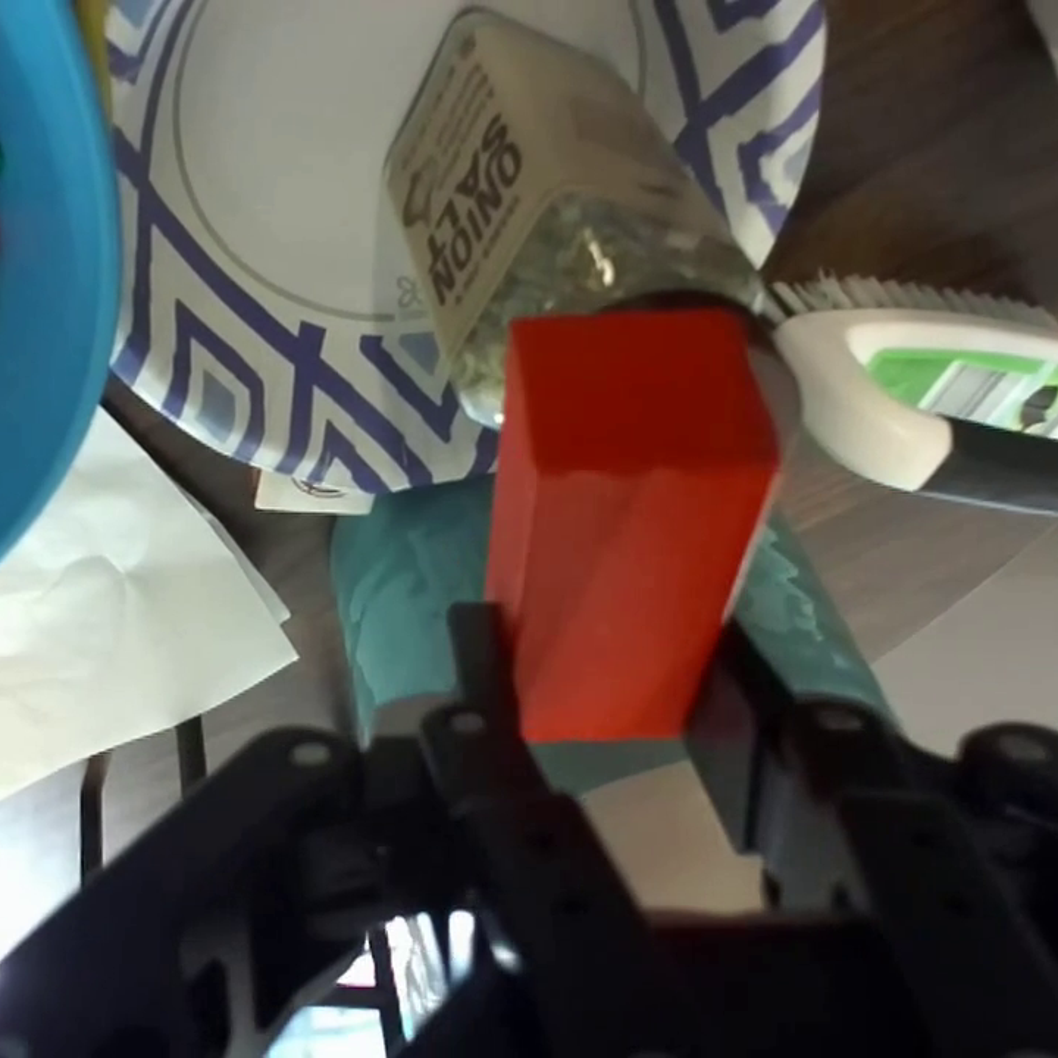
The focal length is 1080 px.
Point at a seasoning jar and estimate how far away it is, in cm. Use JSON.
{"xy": [557, 221], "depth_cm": 16.8}
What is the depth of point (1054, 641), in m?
1.31
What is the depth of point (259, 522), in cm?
31.4
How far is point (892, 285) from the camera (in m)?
0.29
